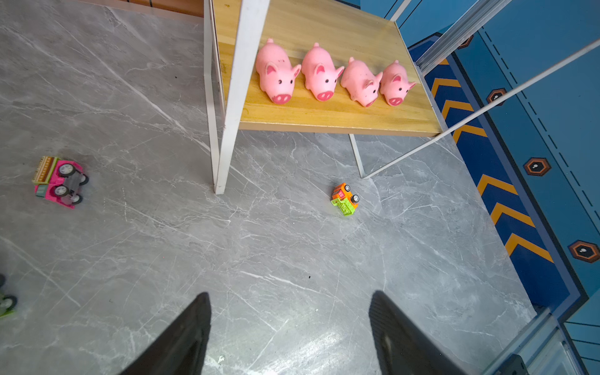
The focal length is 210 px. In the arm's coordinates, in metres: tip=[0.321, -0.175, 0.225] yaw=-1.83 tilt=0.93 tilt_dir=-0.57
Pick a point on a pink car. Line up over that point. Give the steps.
Pink car: at (60, 181)
Where the gripper would land: (228, 289)
Offset right in the picture ≈ -0.186 m
Offset up in the picture ≈ 0.101 m
Picture right, in the arm's axes = (cos(yaw), sin(yaw)) = (cos(-1.83), sin(-1.83)) = (-0.256, -0.967)
Picture up, in the arm's axes = (-sin(yaw), cos(yaw)) = (0.967, -0.256)
Move = offset right × picture right + offset up × picture up = -0.186 × (-0.256, -0.967) + 0.101 × (0.967, -0.256) = (0.145, 0.154) m
Target = tip + move = (0.321, -0.175) + (0.145, 0.154) = (0.466, -0.021) m
Length of the move = √(0.145² + 0.154²) = 0.212 m
Lined up to begin with (within 0.02 m)? 0.212 ≥ 0.02, so no
